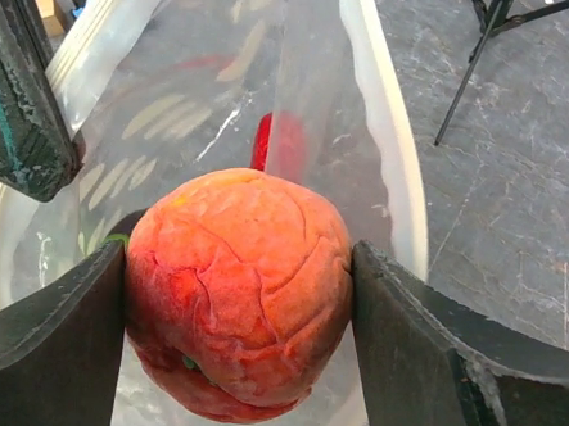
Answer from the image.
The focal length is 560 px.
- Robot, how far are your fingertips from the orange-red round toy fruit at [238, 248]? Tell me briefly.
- 0.028 metres away.
